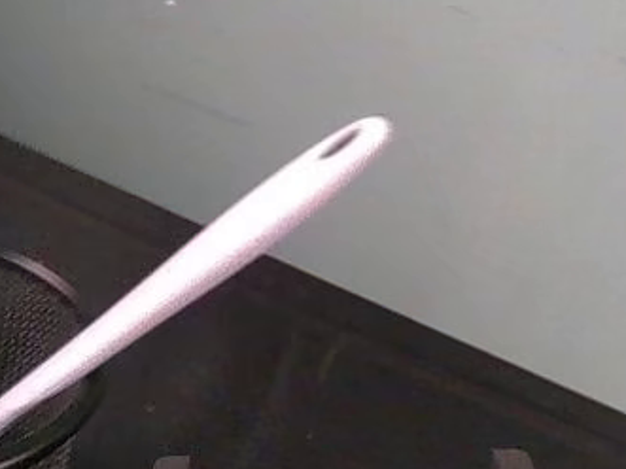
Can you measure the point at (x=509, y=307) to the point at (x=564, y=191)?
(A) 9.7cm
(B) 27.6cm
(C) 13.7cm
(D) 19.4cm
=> (C)
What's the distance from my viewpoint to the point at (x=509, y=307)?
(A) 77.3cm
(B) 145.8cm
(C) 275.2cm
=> (A)
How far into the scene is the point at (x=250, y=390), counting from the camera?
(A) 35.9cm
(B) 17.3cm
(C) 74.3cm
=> (A)
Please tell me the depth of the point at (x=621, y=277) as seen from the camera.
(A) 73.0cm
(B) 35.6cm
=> (A)
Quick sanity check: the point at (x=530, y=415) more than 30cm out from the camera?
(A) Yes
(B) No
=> (A)
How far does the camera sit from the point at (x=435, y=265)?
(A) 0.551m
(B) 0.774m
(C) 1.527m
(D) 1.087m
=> (B)
